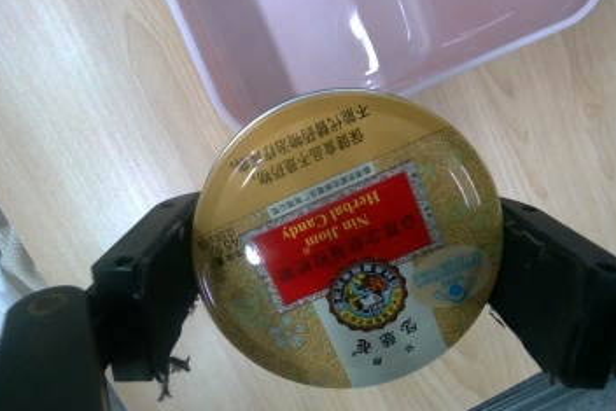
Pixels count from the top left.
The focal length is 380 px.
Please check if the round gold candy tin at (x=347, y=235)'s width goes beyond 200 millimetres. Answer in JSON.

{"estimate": false}

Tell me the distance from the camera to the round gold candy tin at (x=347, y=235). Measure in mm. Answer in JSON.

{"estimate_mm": 81}

